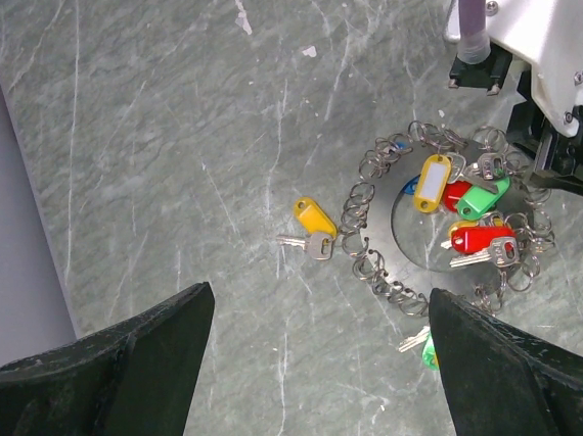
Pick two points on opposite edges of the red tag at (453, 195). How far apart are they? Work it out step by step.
Actual size ≈ 2.5 cm
Opposite edges: (447, 206), (462, 181)
Apparent size = √((462 - 447)² + (206 - 181)²) = 29 px
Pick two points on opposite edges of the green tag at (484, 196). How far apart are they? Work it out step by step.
Actual size ≈ 2.2 cm
Opposite edges: (473, 185), (492, 204)
Apparent size = √((492 - 473)² + (204 - 185)²) = 27 px
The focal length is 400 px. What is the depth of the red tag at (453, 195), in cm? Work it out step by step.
Distance from the camera = focal length × actual size / apparent size = 400 × 2.5 / 29 = 34.5 cm
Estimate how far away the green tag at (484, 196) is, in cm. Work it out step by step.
Distance from the camera = focal length × actual size / apparent size = 400 × 2.2 / 27 = 32.6 cm
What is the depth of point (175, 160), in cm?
39.4
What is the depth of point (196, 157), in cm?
38.9
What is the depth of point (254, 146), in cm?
37.8
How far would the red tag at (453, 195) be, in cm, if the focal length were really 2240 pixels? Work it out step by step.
Distance from the camera = focal length × actual size / apparent size = 2240 × 2.5 / 29 = 193.1 cm
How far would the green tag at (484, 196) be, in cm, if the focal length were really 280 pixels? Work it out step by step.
Distance from the camera = focal length × actual size / apparent size = 280 × 2.2 / 27 = 22.8 cm
